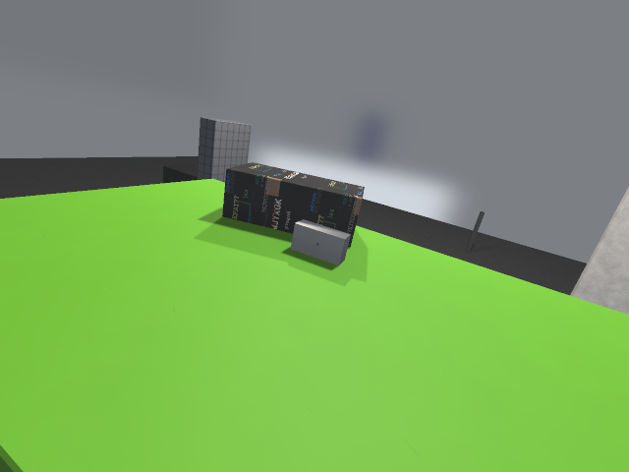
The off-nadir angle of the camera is 70 deg.
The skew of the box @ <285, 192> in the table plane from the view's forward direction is 83 deg.
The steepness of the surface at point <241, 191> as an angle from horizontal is 90 deg.
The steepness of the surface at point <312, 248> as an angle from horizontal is 89 deg.
